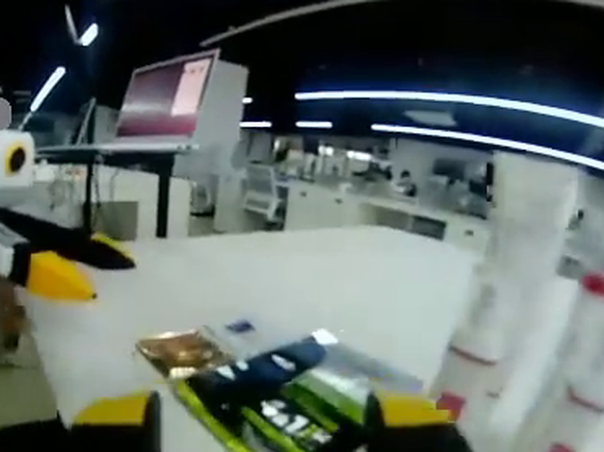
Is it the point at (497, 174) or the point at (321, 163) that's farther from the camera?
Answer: the point at (321, 163)
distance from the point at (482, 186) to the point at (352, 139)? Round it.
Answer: ~2.3 m
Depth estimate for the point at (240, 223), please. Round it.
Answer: ~4.0 m
